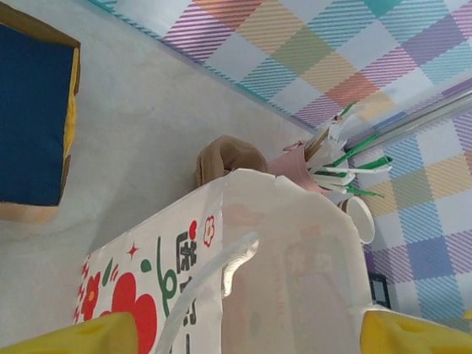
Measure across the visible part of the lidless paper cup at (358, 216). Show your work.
Physical size ≈ 9.0 cm
Edges: (347, 198), (373, 238)
Size in pixels = √((373 - 347)² + (238 - 198)²) = 48 px
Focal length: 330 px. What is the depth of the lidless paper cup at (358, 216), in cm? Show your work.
Depth = focal length × physical size / size in pixels = 330 × 9.0 / 48 = 61.9 cm
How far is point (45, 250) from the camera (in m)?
0.342
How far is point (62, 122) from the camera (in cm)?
35.7
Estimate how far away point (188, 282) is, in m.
0.165
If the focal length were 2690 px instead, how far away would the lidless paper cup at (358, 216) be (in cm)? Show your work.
Depth = focal length × physical size / size in pixels = 2690 × 9.0 / 48 = 504.4 cm
